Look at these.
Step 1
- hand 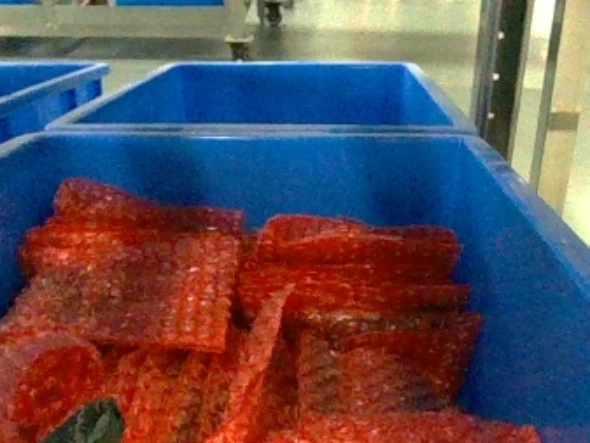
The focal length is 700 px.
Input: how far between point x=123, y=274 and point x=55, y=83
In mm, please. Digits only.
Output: 469
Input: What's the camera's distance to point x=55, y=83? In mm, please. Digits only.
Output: 849
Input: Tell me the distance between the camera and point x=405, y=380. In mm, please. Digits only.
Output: 417
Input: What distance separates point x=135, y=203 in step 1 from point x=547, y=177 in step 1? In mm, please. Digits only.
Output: 526
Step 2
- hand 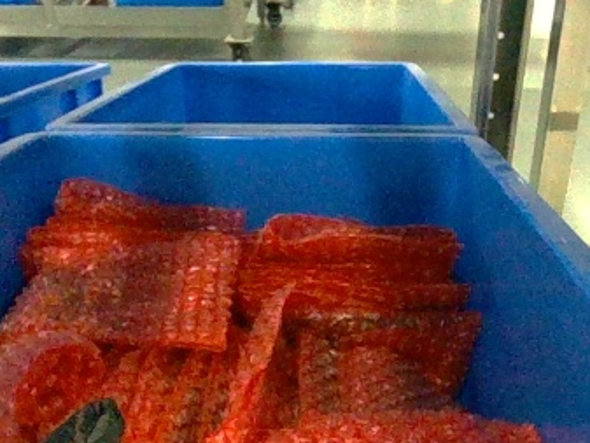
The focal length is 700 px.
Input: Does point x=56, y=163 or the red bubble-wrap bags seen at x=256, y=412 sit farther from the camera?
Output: point x=56, y=163
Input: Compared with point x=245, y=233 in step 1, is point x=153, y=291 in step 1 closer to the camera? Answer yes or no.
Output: Yes.
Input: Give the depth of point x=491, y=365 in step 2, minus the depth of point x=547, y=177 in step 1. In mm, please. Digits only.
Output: -435
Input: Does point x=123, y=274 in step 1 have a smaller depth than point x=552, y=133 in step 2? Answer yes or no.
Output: Yes.
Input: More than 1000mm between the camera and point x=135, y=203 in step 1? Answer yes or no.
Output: No.
